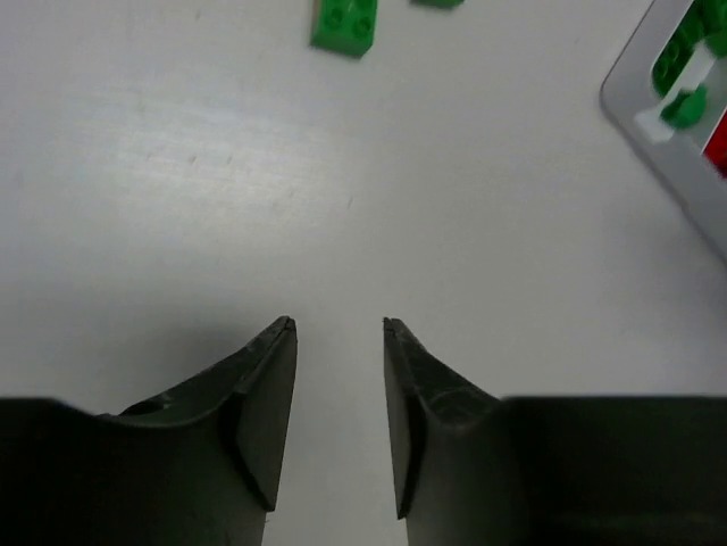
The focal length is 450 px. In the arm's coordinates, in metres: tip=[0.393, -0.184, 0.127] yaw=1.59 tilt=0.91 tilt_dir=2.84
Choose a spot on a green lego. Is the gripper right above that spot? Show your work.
Green lego: at (344, 23)
Going straight down, the gripper lands at: (270, 299)
Offset right in the picture ≈ 0.034 m
Offset up in the picture ≈ 0.149 m
Picture right, in the arm's axes = (cos(yaw), sin(yaw)) = (cos(1.59), sin(1.59)) = (-0.019, 1.000)
Picture up, in the arm's axes = (-sin(yaw), cos(yaw)) = (-1.000, -0.019)
Move = offset right × picture right + offset up × picture up = 0.034 × (-0.019, 1.000) + 0.149 × (-1.000, -0.019) = (-0.150, 0.031) m
Goal = tip + move = (0.393, -0.184) + (-0.150, 0.031) = (0.243, -0.153) m
Distance to move = √((-0.150)² + 0.031²) = 0.153 m
Lined up (within 0.02 m)? 0.153 ≥ 0.02, so no
